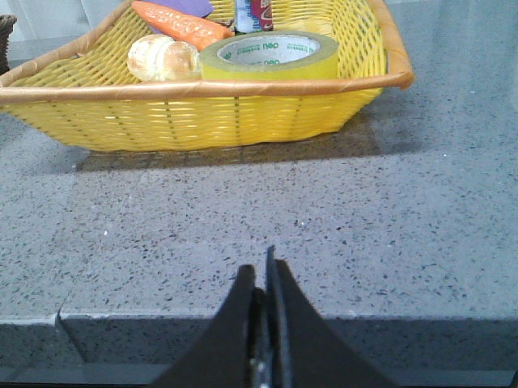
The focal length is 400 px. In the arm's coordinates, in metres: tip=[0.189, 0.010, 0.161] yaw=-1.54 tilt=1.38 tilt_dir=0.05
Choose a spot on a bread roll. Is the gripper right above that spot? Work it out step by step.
Bread roll: at (163, 59)
Going straight down, the gripper lands: below the picture
Gap right in the picture ≈ -0.093 m
Gap up in the picture ≈ 0.304 m
Picture right, in the arm's axes = (cos(yaw), sin(yaw)) = (cos(-1.54), sin(-1.54)) = (0.031, -1.000)
Picture up, in the arm's axes = (-sin(yaw), cos(yaw)) = (1.000, 0.031)
Move = gap right × picture right + gap up × picture up = -0.093 × (0.031, -1.000) + 0.304 × (1.000, 0.031) = (0.301, 0.102) m
New position = tip + move = (0.189, 0.010) + (0.301, 0.102) = (0.490, 0.112) m
Distance to move = √(0.301² + 0.102²) = 0.318 m
Lined up (within 0.02 m)? 0.318 ≥ 0.02, so no
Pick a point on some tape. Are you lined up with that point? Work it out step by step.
Tape: at (271, 55)
Going straight down, the gripper lands: below the picture
Gap right in the picture ≈ 0.010 m
Gap up in the picture ≈ 0.289 m
Picture right, in the arm's axes = (cos(yaw), sin(yaw)) = (cos(-1.54), sin(-1.54)) = (0.031, -1.000)
Picture up, in the arm's axes = (-sin(yaw), cos(yaw)) = (1.000, 0.031)
Move = gap right × picture right + gap up × picture up = 0.010 × (0.031, -1.000) + 0.289 × (1.000, 0.031) = (0.289, -0.001) m
New position = tip + move = (0.189, 0.010) + (0.289, -0.001) = (0.478, 0.009) m
Distance to move = √(0.289² + (-0.001)²) = 0.289 m
Lined up (within 0.02 m)? 0.289 ≥ 0.02, so no
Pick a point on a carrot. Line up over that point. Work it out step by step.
Carrot: at (180, 23)
Going straight down, the gripper lands: below the picture
Gap right in the picture ≈ -0.084 m
Gap up in the picture ≈ 0.381 m
Picture right, in the arm's axes = (cos(yaw), sin(yaw)) = (cos(-1.54), sin(-1.54)) = (0.031, -1.000)
Picture up, in the arm's axes = (-sin(yaw), cos(yaw)) = (1.000, 0.031)
Move = gap right × picture right + gap up × picture up = -0.084 × (0.031, -1.000) + 0.381 × (1.000, 0.031) = (0.378, 0.096) m
New position = tip + move = (0.189, 0.010) + (0.378, 0.096) = (0.567, 0.106) m
Distance to move = √(0.378² + 0.096²) = 0.390 m
Already lined up (within 0.02 m)? 0.390 ≥ 0.02, so no
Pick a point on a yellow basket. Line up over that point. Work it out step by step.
Yellow basket: at (203, 113)
Going straight down, the gripper lands: below the picture
Gap right in the picture ≈ -0.041 m
Gap up in the picture ≈ 0.180 m
Picture right, in the arm's axes = (cos(yaw), sin(yaw)) = (cos(-1.54), sin(-1.54)) = (0.031, -1.000)
Picture up, in the arm's axes = (-sin(yaw), cos(yaw)) = (1.000, 0.031)
Move = gap right × picture right + gap up × picture up = -0.041 × (0.031, -1.000) + 0.180 × (1.000, 0.031) = (0.179, 0.047) m
New position = tip + move = (0.189, 0.010) + (0.179, 0.047) = (0.368, 0.057) m
Distance to move = √(0.179² + 0.047²) = 0.185 m
Already lined up (within 0.02 m)? 0.185 ≥ 0.02, so no
